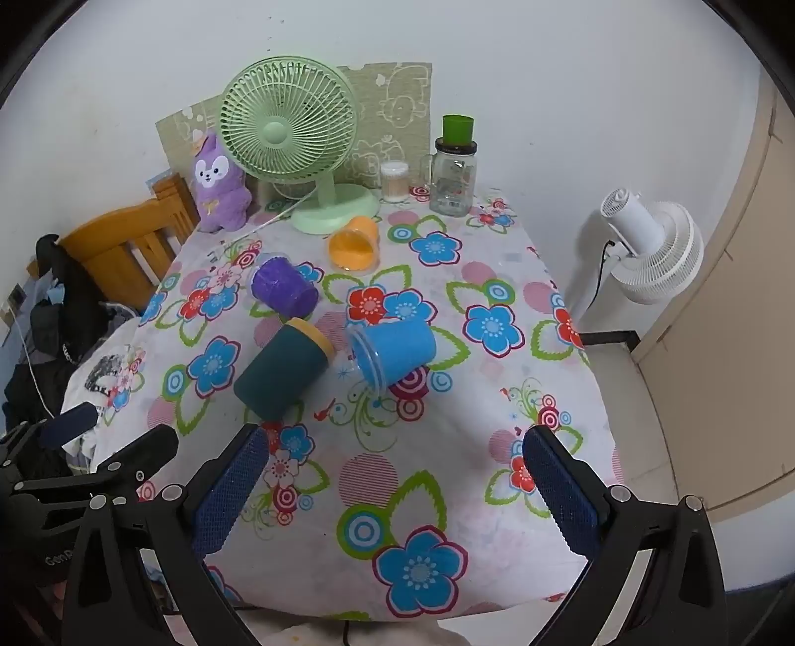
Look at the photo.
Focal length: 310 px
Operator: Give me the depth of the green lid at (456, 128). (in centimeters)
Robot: The camera is 40.7 cm from the green lid at (456, 128).
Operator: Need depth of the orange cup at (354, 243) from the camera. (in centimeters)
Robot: Around 43.2 cm.
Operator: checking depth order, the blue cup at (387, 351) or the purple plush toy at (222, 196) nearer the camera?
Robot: the blue cup
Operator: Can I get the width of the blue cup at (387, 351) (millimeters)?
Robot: Probably around 58 mm.
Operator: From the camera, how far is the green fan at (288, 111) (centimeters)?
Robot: Somewhere near 30.0 cm.
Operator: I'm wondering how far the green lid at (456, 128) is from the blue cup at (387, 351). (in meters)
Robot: Approximately 0.389 m.
